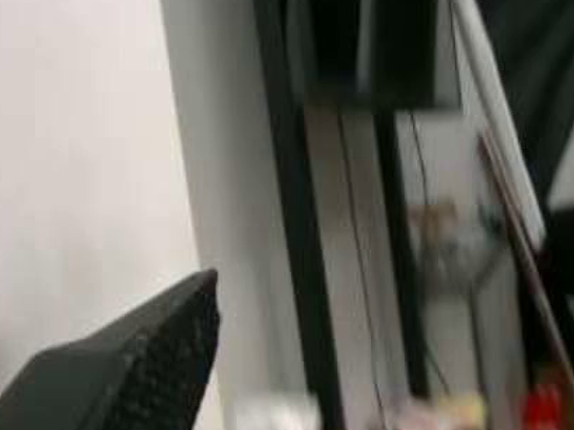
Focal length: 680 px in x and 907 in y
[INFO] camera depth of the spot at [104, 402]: 9.4 centimeters
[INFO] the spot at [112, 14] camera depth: 96.1 centimeters
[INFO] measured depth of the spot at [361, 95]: 104.8 centimeters
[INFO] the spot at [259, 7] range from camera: 99.9 centimeters
